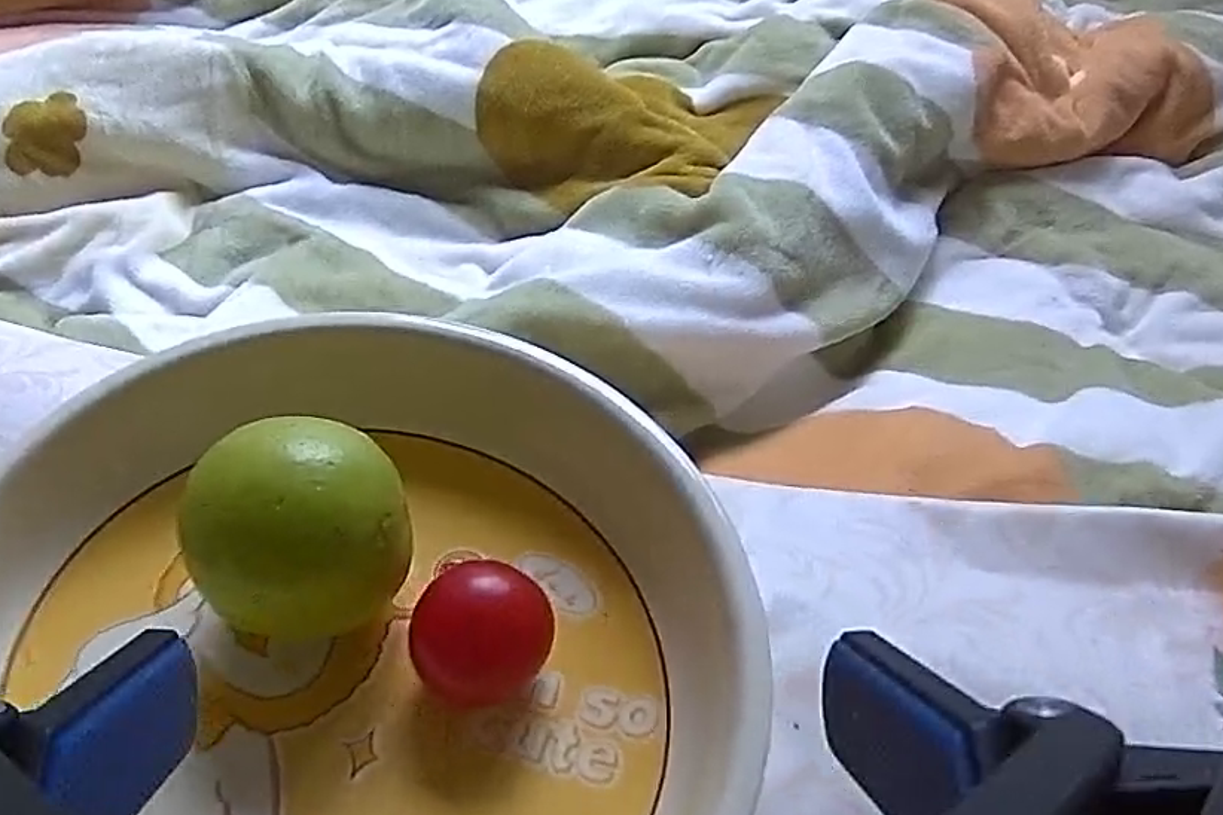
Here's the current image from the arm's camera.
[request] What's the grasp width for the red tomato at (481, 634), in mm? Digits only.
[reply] 30
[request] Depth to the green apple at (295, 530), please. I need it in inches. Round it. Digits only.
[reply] 9
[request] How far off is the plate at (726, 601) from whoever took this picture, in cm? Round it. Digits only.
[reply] 22
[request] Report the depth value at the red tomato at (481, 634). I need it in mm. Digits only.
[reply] 229
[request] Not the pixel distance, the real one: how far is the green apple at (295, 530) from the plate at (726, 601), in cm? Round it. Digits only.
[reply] 9
